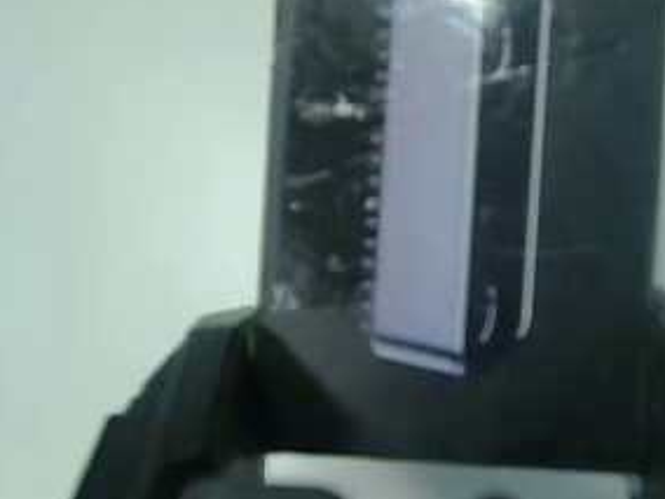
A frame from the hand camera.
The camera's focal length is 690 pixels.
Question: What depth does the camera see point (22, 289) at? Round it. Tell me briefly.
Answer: Depth: 17 cm.

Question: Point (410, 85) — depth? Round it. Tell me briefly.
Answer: 10 cm or so.

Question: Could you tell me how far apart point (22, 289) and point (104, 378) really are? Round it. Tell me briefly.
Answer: ~3 cm

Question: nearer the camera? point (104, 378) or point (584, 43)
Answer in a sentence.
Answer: It's point (584, 43).

